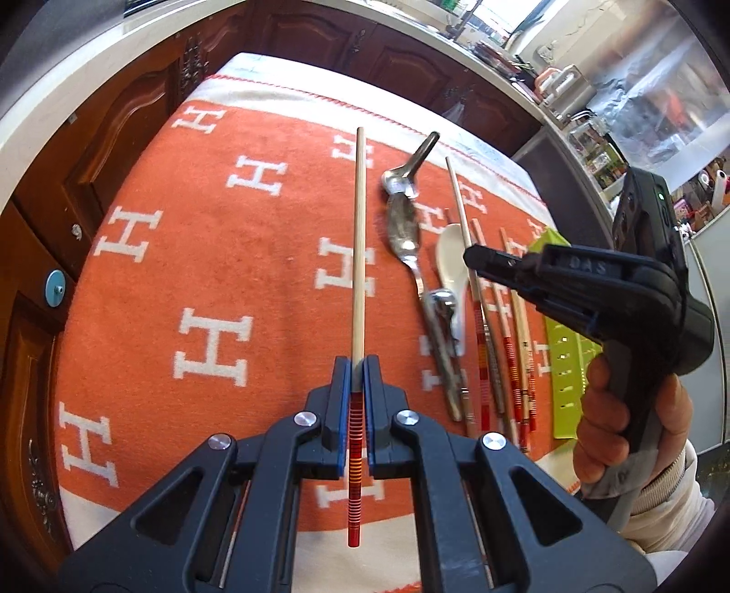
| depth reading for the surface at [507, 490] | 45 mm |
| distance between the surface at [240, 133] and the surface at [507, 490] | 308 mm |
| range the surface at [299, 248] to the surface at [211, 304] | 77 mm |
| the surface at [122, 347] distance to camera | 124 mm |
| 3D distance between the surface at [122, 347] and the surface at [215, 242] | 98 mm |
